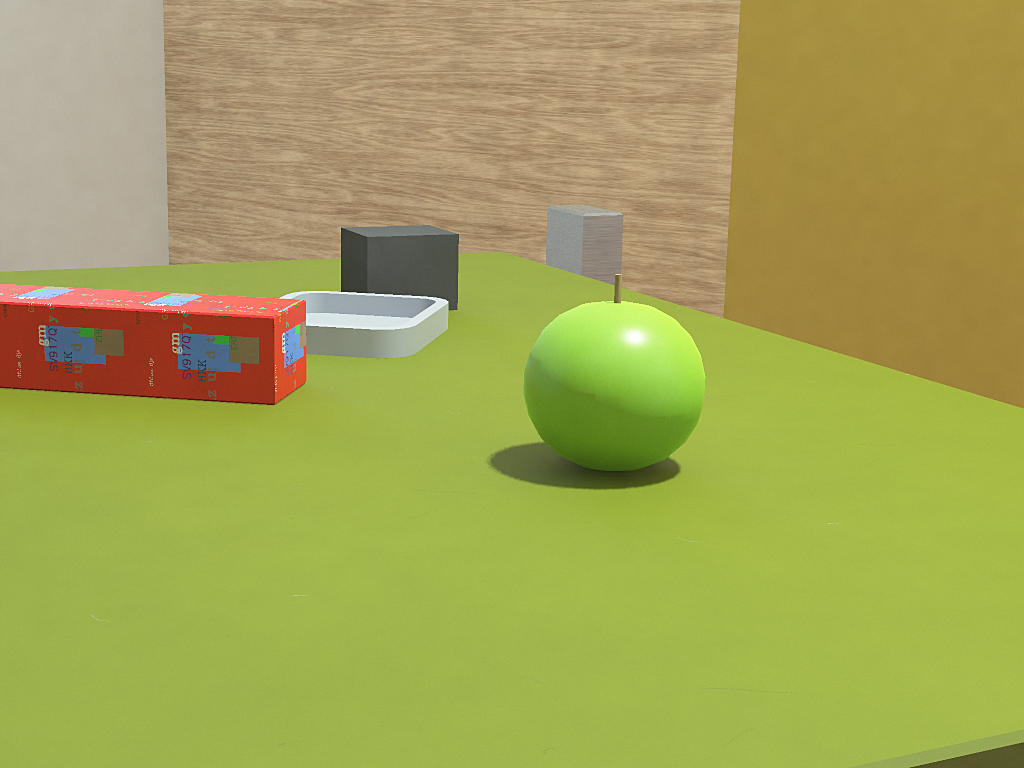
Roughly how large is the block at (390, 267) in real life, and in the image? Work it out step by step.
True size ≈ 6.7 cm
Edges: (341, 267), (457, 267)
Size in the image = 457 − 341 = 116 px
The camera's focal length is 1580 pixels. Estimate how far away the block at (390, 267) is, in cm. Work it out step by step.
Depth = focal length × true size / size in the image = 1580 × 6.7 / 116 = 91.3 cm
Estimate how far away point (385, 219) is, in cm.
362.8
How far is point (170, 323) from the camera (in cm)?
65.4
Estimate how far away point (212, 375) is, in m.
0.66
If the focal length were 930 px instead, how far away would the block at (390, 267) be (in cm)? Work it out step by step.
Depth = focal length × true size / size in the image = 930 × 6.7 / 116 = 53.7 cm
